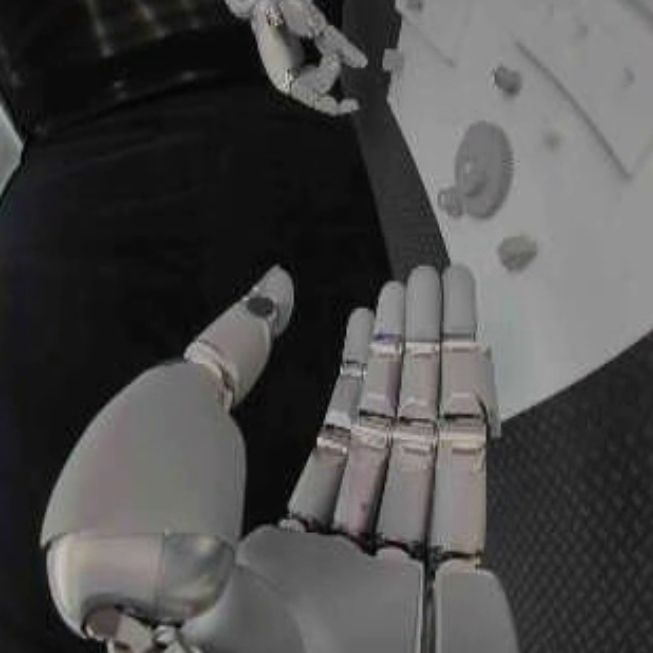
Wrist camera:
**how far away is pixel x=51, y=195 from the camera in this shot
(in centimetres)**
87.3

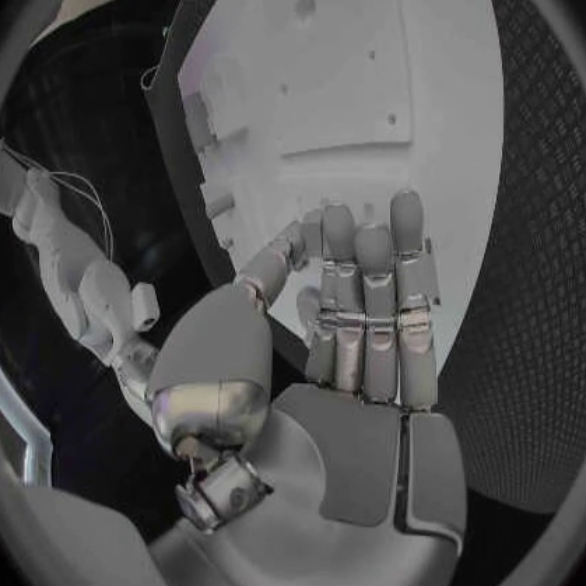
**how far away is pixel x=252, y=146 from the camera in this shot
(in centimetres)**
16.8

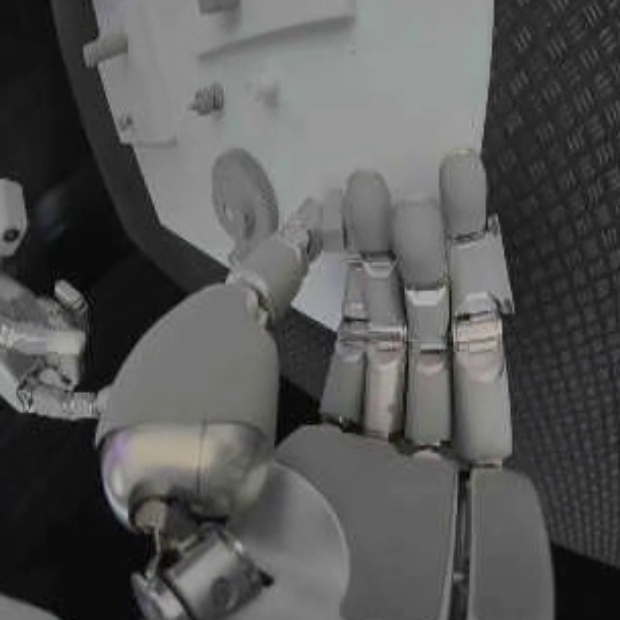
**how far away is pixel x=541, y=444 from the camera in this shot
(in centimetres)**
13.7

